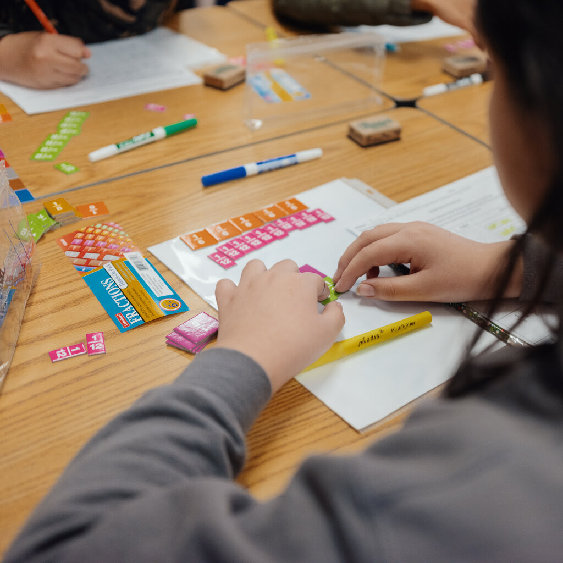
Query: Bigger in real life: the wooden rubber stamp at x=374, y=130 or the blue dry erase marker at x=261, y=166?
Result: the blue dry erase marker
Query: Before I do anything, I need to know how wide the blue dry erase marker at x=261, y=166 is. A rough figure will do.
Result: 1 centimetre
Query: Tell me how wide the green dry erase marker at x=142, y=140 is. A rough figure will do.
Result: 1 centimetre
Query: How long does the green dry erase marker at x=142, y=140 measure from end to end? A rough figure will do.
Result: 13 centimetres
Query: Based on this photo, what's the distance between the blue dry erase marker at x=261, y=166 and the yellow highlighter at x=371, y=338? A rough figure will do.
Result: 29 centimetres
